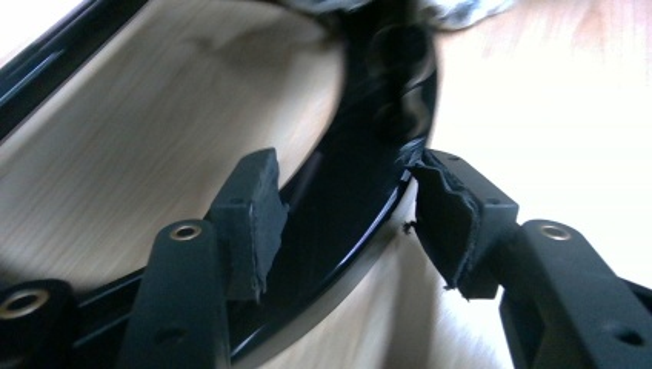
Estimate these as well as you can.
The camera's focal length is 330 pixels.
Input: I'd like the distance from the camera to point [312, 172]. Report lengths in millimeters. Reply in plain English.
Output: Depth: 110 mm.
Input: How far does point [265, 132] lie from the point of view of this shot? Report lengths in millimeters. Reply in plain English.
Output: 149 mm.
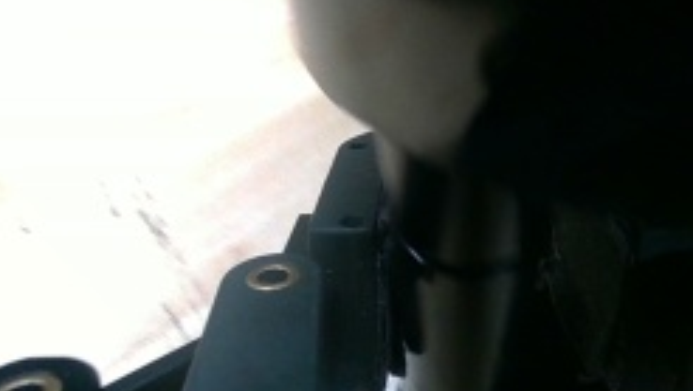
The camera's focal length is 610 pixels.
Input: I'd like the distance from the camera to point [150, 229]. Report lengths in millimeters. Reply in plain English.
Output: Depth: 165 mm.
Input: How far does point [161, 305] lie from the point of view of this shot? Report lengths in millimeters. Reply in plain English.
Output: 150 mm.
